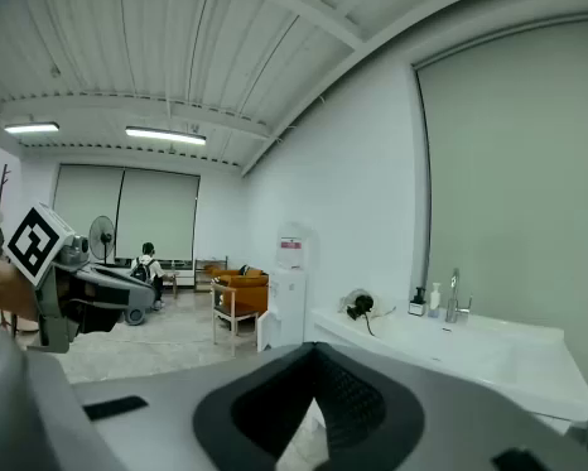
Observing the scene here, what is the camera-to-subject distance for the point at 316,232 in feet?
6.034

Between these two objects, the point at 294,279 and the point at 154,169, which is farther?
the point at 154,169

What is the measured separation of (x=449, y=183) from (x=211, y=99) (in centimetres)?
294.5

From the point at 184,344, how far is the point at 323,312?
72.94 inches

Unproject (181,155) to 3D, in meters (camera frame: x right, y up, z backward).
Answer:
(-2.711, 1.910, -4.158)

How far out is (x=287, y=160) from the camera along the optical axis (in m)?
2.663

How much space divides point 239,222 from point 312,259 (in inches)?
130.13

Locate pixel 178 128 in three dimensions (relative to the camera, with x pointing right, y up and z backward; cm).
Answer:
(-207.1, 191.1, -297.1)

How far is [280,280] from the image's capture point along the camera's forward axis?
1.775 meters

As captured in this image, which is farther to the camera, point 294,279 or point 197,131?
point 197,131

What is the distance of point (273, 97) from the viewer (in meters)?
2.253

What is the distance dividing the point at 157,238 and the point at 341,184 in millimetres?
4322

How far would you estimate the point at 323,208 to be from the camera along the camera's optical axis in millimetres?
1762

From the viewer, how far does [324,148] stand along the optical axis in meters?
1.850

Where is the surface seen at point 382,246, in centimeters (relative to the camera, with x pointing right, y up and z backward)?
(56.9, -6.9, -114.0)

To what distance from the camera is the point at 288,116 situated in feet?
7.595

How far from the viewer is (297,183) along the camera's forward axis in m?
2.301

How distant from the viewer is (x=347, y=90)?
1.617 meters

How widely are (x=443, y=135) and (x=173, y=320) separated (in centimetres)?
358.7

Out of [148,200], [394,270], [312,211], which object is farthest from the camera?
[148,200]

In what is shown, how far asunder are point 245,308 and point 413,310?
1.696m

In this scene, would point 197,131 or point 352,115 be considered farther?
point 197,131

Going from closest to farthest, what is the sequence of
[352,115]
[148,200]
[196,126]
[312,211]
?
[352,115] < [312,211] < [196,126] < [148,200]
